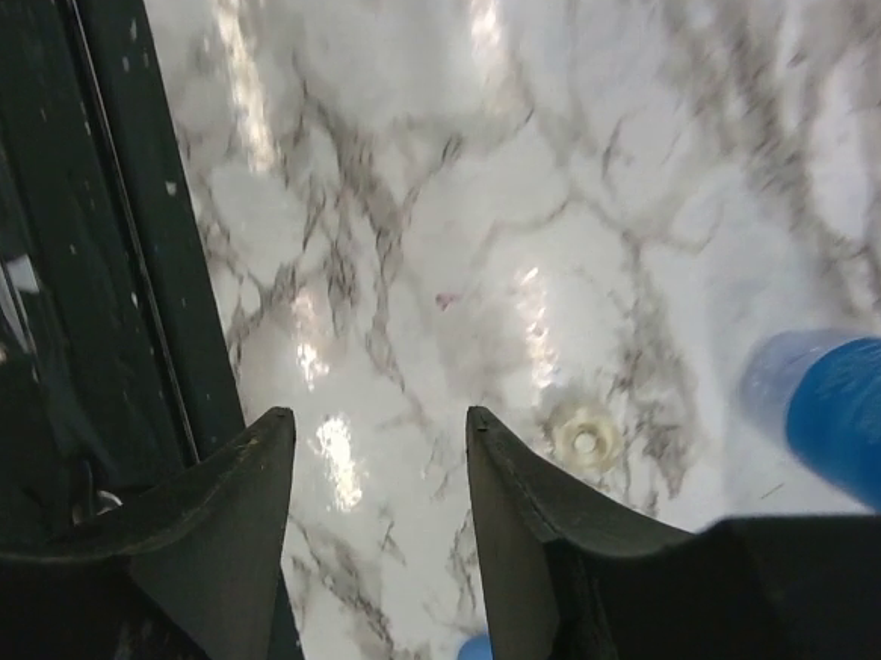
**Question:** What's the fingertip-to-target distance if the target is the bottle at column 810, row 388?
**Answer:** 7.2 in

